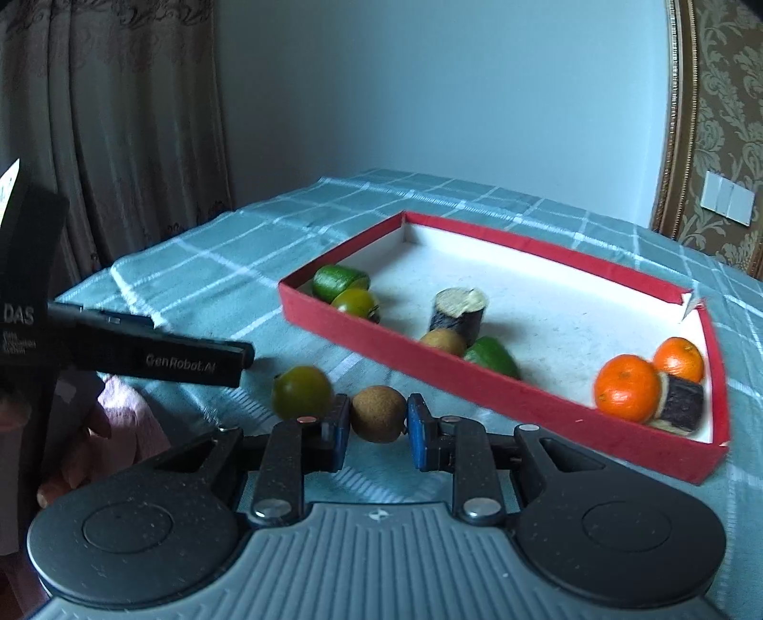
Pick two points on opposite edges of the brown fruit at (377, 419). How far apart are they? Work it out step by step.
Physical size ≈ 2.1 cm
Endpoints: (375, 442), (381, 385)
Size in pixels = √((381 − 375)² + (442 − 385)²) = 57 px
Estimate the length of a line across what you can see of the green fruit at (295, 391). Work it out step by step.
Physical size ≈ 3.2 cm
Endpoints: (272, 393), (333, 390)
Size in pixels = √((333 − 272)² + (393 − 390)²) = 61 px
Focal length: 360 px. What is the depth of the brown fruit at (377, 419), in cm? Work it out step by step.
Depth = focal length × physical size ÷ size in pixels = 360 × 2.1 ÷ 57 = 13.3 cm
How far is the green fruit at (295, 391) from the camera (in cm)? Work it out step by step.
Depth = focal length × physical size ÷ size in pixels = 360 × 3.2 ÷ 61 = 18.9 cm
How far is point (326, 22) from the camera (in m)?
0.700
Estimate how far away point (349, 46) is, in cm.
72.6
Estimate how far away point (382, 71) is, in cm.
74.1
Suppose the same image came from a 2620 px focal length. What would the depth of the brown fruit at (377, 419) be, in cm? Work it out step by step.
Depth = focal length × physical size ÷ size in pixels = 2620 × 2.1 ÷ 57 = 96.5 cm
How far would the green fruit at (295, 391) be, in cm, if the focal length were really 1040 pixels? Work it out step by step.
Depth = focal length × physical size ÷ size in pixels = 1040 × 3.2 ÷ 61 = 54.6 cm
